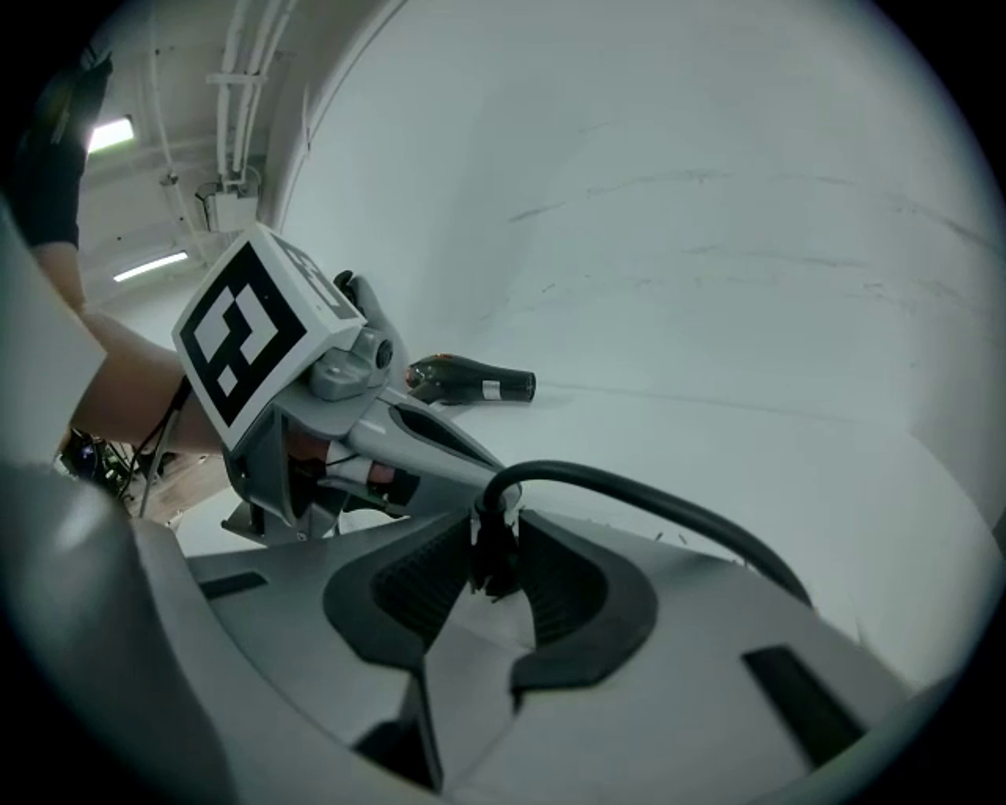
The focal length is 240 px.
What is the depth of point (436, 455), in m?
0.112
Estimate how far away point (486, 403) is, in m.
0.386
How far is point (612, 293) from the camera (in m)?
0.315
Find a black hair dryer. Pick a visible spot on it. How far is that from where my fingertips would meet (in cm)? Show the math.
Where the fingertips would meet: pixel (487, 509), depth ≈ 10.7 cm
Black hair dryer: pixel (472, 381), depth ≈ 36.5 cm
Ahead = object depth − fingertip depth = 36.5 − 10.7 = 25.8 cm
Right of the fingertips ≈ -4.0 cm
Down from the fingertips ≈ -7.9 cm
Distance = √(ahead² + right² + down²) = √(25.8² + (-4.0)² + (-7.9)²) = 27.3 cm
